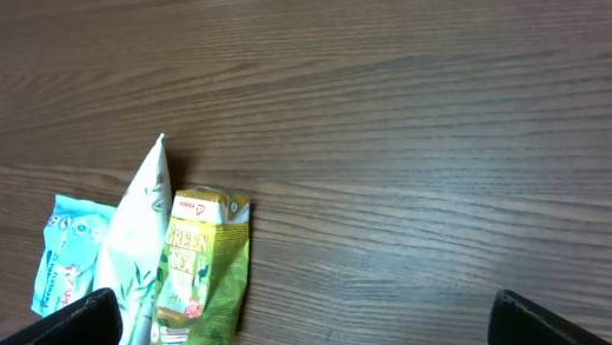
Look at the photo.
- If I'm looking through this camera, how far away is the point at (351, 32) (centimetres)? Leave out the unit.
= 36.4
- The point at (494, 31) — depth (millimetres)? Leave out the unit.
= 323
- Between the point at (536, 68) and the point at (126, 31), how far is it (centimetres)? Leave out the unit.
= 43.8
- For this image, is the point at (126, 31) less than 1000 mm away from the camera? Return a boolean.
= True
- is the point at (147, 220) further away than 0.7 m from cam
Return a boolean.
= False
